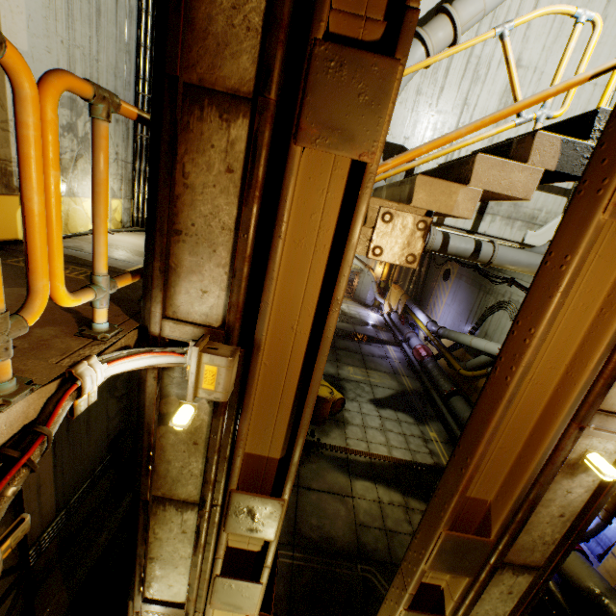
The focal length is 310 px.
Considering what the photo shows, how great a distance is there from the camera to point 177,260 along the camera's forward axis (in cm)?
195

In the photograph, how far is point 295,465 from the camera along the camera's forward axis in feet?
7.70

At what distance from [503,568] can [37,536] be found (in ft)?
20.2

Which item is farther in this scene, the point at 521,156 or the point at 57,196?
the point at 521,156

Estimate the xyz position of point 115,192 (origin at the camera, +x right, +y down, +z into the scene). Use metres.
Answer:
(-2.92, -1.74, 4.66)

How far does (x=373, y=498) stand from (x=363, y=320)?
14.6 metres

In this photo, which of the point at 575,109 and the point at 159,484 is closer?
the point at 159,484

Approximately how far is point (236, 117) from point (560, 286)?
2125 mm

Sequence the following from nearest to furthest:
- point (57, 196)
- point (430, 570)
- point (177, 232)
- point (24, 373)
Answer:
1. point (57, 196)
2. point (24, 373)
3. point (177, 232)
4. point (430, 570)

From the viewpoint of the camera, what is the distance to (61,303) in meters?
1.56

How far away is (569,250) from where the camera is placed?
1847 millimetres

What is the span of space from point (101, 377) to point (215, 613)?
3217 millimetres

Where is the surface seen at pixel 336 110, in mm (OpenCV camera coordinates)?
(146, -1015, 1580)

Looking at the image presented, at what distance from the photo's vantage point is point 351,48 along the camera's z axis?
4.91 feet

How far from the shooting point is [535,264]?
6969 millimetres

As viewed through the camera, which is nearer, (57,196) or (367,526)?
(57,196)

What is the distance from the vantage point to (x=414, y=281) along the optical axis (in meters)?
23.5

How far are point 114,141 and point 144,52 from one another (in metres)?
1.40

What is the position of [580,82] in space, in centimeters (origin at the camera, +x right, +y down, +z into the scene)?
(203, -168, 230)

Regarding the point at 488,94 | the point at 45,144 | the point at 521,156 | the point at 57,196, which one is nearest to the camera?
the point at 45,144

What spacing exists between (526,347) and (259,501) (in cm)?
227

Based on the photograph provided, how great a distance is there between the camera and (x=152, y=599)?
9.89 ft

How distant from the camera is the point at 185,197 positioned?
1.83 metres
